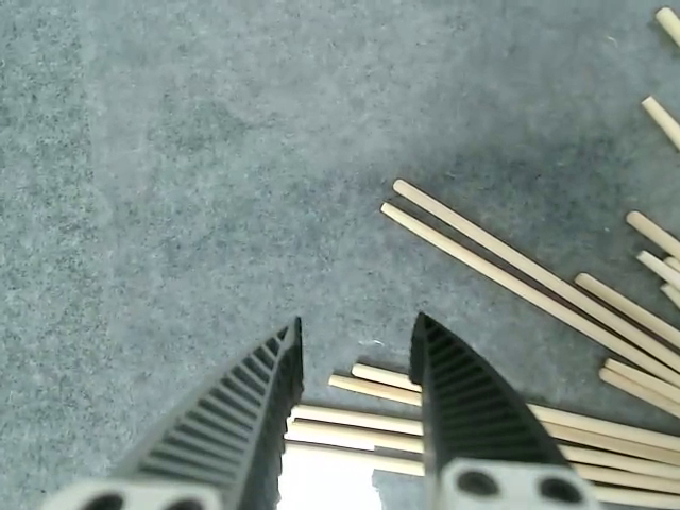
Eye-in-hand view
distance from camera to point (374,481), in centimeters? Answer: 21.7 cm
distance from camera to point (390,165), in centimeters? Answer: 21.5 cm
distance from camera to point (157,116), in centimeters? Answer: 23.2 cm
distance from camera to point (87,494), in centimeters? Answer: 7.1 cm
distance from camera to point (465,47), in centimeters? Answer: 21.0 cm
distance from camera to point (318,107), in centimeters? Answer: 22.0 cm
